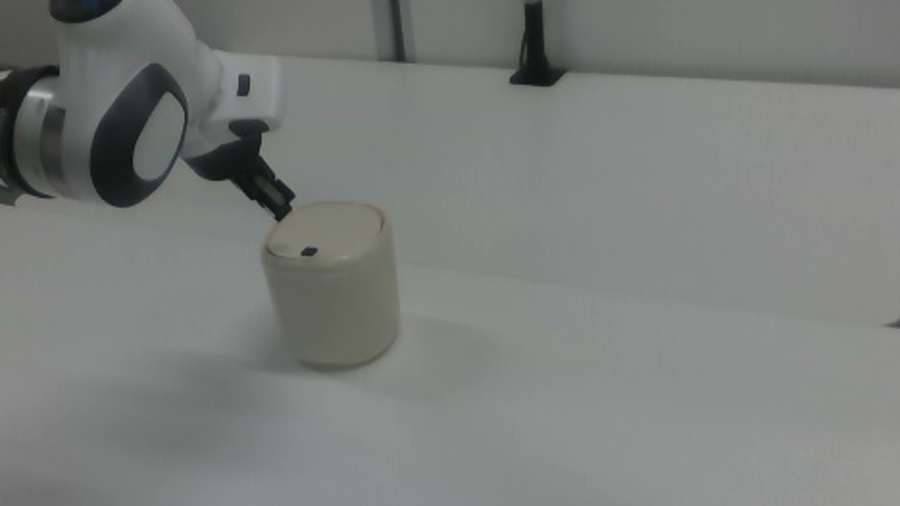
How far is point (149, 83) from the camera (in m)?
0.884
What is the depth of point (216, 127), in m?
0.977
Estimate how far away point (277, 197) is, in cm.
107.5
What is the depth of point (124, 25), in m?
0.864
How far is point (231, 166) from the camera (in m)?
1.041
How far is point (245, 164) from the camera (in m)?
1.048
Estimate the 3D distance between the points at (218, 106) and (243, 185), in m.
0.132
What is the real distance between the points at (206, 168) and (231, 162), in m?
0.023
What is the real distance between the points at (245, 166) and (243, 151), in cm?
1.8
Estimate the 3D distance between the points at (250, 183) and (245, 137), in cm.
5.1
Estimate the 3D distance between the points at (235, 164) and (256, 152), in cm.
2.4
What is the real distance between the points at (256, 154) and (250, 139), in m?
0.018
